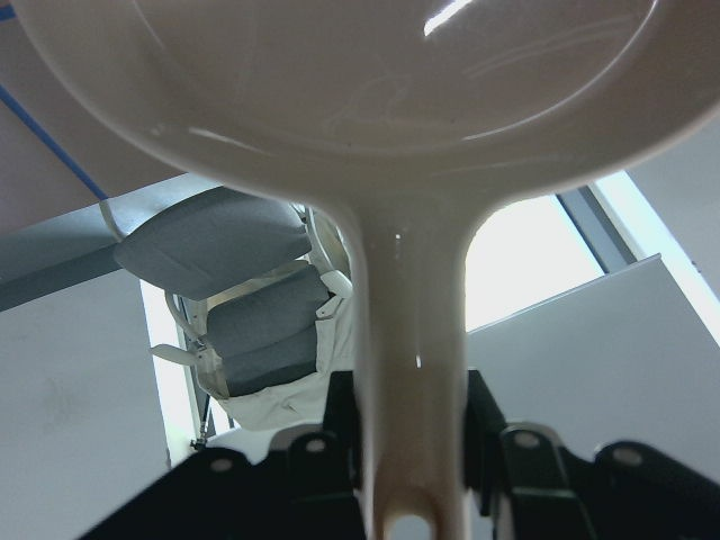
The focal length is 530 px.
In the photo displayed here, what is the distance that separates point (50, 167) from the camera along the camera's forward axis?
0.562 metres

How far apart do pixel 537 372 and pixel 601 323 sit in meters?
0.180

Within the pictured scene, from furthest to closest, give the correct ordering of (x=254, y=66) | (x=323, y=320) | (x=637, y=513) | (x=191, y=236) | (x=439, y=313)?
1. (x=323, y=320)
2. (x=191, y=236)
3. (x=254, y=66)
4. (x=439, y=313)
5. (x=637, y=513)

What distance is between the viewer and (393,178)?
0.153 m

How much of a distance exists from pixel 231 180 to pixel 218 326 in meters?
1.585

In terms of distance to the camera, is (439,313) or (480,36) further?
(480,36)

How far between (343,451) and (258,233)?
139.9 centimetres

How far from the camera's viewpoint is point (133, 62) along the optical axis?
162 mm

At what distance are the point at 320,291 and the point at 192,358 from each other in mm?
499

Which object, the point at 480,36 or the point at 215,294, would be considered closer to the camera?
the point at 480,36

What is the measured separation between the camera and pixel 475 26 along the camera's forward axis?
0.182 metres

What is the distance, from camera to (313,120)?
0.182m

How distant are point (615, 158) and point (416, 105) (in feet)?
0.229

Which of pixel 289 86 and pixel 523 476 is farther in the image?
pixel 289 86

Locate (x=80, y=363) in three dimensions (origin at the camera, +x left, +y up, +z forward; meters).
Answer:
(1.116, -0.370, 2.032)

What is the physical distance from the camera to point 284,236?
151.4 cm

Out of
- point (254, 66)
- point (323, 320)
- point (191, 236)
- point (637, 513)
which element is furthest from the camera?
point (323, 320)

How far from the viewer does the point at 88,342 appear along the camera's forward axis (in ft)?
6.722

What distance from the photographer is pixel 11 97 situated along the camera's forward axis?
483 millimetres

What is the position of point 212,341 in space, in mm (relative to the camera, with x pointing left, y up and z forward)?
(495, -231, 1662)

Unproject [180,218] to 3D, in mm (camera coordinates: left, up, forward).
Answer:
(478, 126, 1337)

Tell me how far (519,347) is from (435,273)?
3.683 ft

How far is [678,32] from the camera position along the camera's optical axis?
0.166 metres
